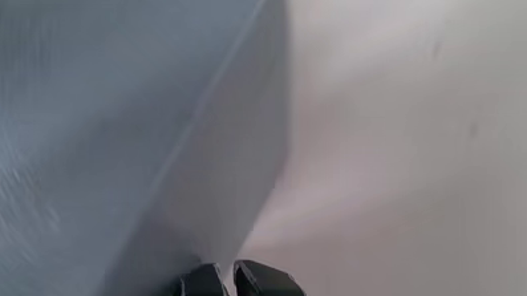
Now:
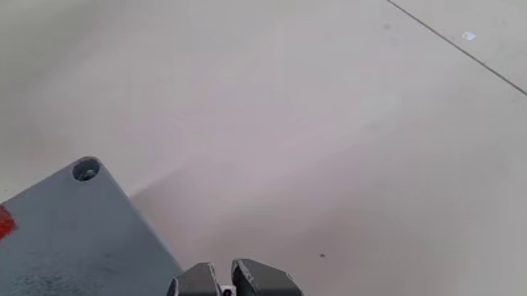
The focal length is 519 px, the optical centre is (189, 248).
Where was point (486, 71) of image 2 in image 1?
out of view
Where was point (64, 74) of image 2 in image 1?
out of view
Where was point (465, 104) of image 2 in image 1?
out of view
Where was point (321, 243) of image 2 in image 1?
[455, 47]
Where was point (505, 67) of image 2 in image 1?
out of view
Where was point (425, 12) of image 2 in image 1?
out of view
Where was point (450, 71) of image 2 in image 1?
out of view
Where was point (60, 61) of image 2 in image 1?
out of view
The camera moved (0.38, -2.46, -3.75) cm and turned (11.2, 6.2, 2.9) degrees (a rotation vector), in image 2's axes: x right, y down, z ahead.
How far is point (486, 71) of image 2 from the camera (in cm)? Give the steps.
Same point in image 1: out of view, so can't triangulate
Estimated depth: about 20.9 cm
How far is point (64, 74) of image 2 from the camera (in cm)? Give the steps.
Same point in image 1: out of view, so can't triangulate
Estimated depth: about 23.7 cm
